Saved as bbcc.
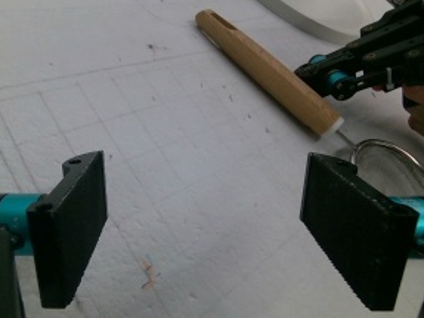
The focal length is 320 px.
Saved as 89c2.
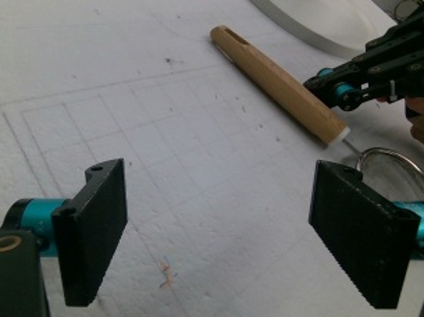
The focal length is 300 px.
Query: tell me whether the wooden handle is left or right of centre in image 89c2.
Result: right
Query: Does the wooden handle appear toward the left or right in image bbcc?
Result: right
